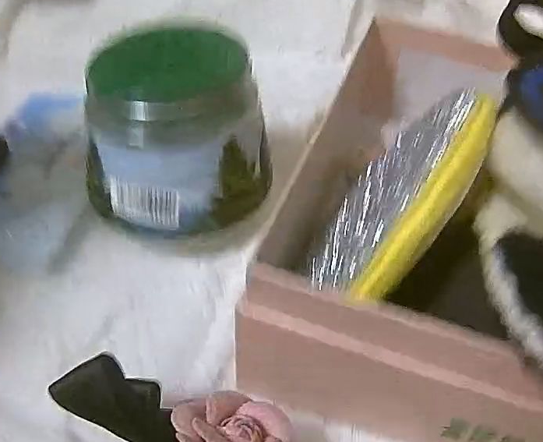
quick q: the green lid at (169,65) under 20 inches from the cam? yes
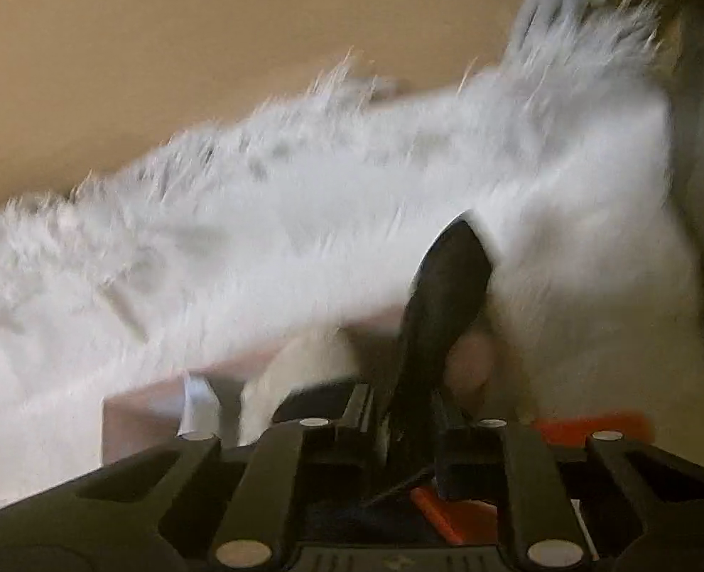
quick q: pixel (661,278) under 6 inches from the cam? no
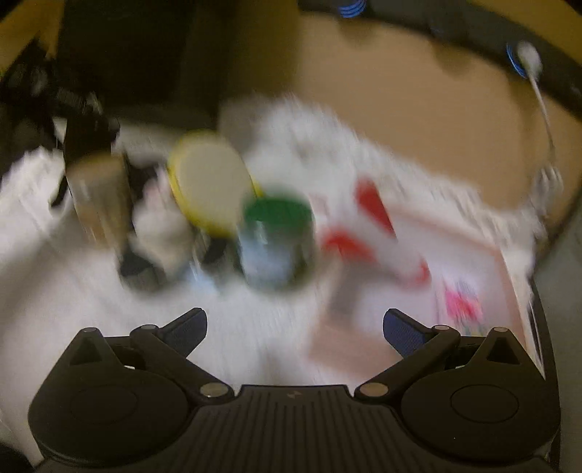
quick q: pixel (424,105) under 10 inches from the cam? no
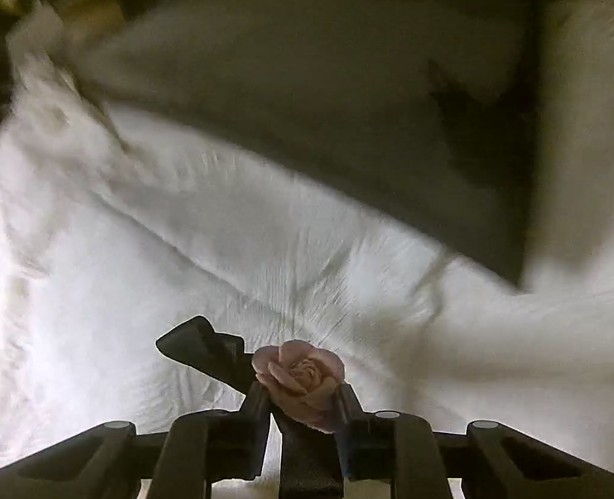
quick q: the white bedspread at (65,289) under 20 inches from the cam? yes
